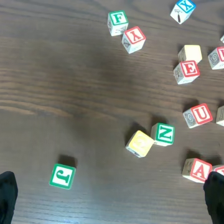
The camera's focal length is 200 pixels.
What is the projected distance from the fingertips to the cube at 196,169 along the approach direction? ~6.5 in.
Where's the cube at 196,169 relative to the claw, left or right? Right.
